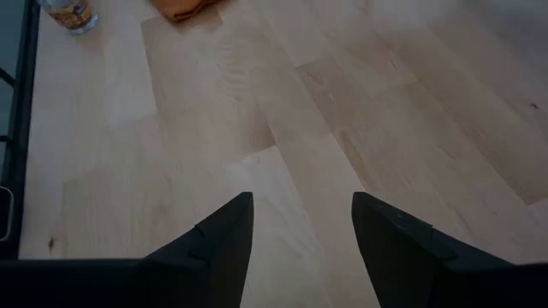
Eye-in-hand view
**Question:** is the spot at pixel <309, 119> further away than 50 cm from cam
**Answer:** no

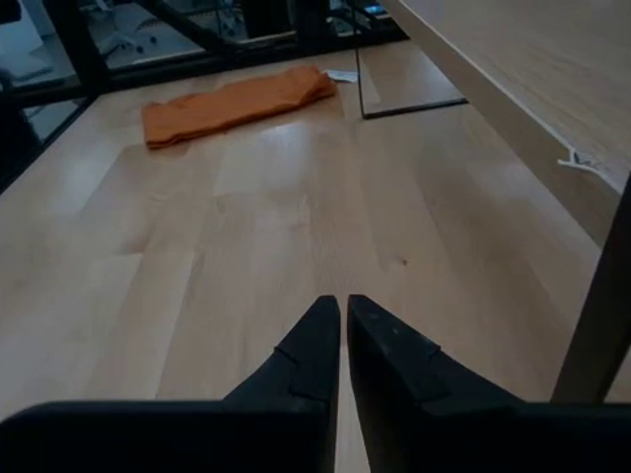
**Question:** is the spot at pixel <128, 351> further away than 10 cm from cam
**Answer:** yes

